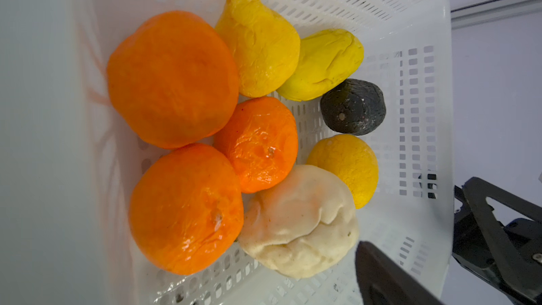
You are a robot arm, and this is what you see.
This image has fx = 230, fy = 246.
[INFO] the cream bulb seen at (301, 224) depth: 152 millimeters
[INFO] the cream bulb seen at (301, 224) left or right of hand: right
